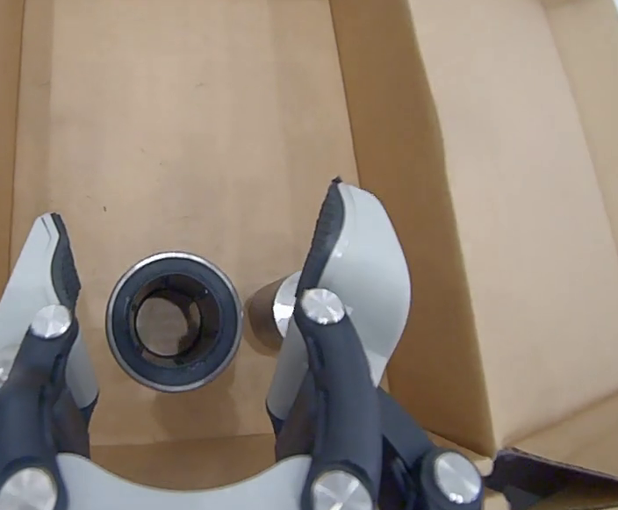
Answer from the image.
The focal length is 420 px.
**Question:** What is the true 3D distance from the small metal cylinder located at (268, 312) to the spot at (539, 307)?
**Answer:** ~0.135 metres.

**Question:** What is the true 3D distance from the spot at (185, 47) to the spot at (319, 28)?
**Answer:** ~0.092 metres.

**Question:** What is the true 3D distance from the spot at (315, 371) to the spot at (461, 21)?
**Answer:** ~0.242 metres.

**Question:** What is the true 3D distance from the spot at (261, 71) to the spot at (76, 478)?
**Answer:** ~0.246 metres.

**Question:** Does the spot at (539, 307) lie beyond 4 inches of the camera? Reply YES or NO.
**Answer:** YES.

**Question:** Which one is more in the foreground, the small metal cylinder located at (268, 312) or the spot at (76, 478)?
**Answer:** The spot at (76, 478).

